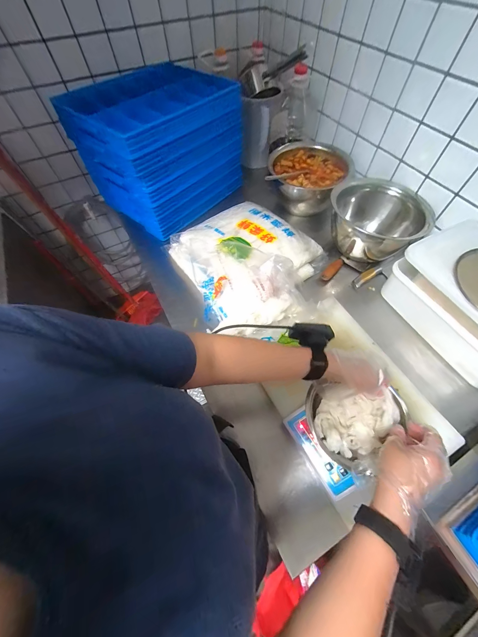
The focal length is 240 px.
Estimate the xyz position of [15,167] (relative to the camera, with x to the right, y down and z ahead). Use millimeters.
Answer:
(-936, -634, 1024)

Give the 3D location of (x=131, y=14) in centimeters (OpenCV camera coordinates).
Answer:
(-34.1, -96.5, 77.5)

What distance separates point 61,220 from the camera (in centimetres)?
126.3

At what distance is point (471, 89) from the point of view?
0.558 m

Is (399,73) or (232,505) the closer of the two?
(232,505)

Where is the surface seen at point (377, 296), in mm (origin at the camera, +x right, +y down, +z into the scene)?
(422, -69, 746)

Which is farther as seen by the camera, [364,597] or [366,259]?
[366,259]

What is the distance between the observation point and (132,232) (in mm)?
1497

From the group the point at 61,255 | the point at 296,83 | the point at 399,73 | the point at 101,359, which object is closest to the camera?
the point at 101,359

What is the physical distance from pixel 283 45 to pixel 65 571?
141.5 centimetres

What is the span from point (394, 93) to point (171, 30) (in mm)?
900

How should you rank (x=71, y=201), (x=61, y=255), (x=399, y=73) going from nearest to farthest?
(x=399, y=73) < (x=71, y=201) < (x=61, y=255)

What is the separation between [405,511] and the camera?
11.90 inches

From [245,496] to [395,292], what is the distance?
0.678 m

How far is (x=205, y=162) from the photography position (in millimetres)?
836

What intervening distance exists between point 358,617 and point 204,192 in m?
1.035

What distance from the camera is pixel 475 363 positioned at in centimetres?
58.2

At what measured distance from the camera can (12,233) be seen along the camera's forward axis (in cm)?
118.6

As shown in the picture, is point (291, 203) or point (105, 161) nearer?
point (105, 161)

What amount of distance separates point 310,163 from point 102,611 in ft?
3.675

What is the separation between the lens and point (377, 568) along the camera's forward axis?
26.6 centimetres

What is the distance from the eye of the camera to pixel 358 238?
2.421 feet

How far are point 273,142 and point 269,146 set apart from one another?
22 mm
